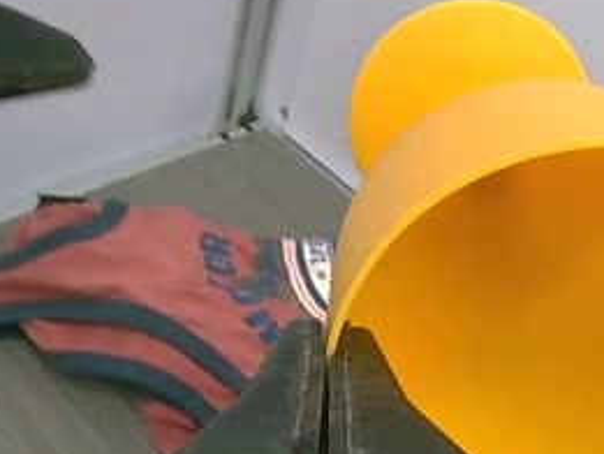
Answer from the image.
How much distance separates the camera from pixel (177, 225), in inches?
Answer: approx. 27.4 in
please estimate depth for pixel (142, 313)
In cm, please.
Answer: approx. 59.1 cm
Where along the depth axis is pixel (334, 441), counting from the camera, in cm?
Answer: approx. 9.6 cm
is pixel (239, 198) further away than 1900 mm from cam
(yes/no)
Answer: no
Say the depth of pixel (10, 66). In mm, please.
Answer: approx. 213 mm
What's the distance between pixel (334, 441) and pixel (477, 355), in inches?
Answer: approx. 3.8 in
